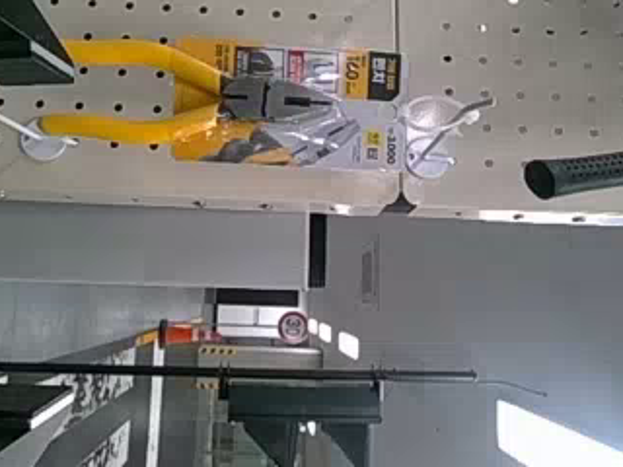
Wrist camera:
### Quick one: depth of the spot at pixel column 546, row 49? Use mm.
Close to 361 mm.

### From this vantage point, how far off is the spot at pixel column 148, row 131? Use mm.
That's 219 mm.

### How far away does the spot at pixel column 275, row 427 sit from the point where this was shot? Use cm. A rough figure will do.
Roughly 198 cm from the viewpoint.

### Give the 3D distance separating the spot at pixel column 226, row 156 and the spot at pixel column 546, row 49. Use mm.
291 mm

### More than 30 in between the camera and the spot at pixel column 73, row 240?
No

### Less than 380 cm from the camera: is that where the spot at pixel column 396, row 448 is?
Yes

